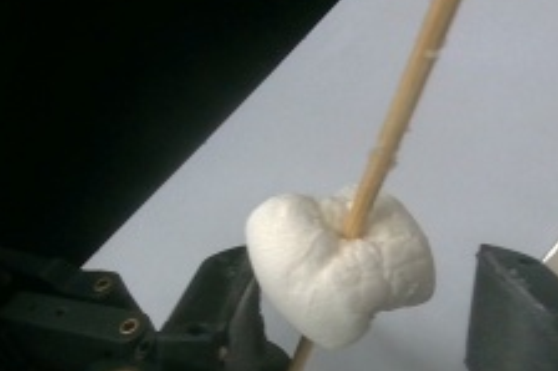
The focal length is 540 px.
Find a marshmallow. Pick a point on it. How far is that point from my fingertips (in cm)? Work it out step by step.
Where the fingertips would meet: at (355, 292), depth ≈ 11.2 cm
Marshmallow: at (335, 280), depth ≈ 7.8 cm
Forward = object depth − fingertip depth = 7.8 − 11.2 = -3.4 cm
Right of the fingertips ≈ -0.6 cm
Down from the fingertips ≈ -0.4 cm
Straight-line distance = √(forward² + right² + down²) = √((-3.4)² + (-0.6)² + (-0.4)²) = 3.5 cm
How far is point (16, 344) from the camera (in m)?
0.15
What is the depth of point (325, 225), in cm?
8.2
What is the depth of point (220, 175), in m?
0.41
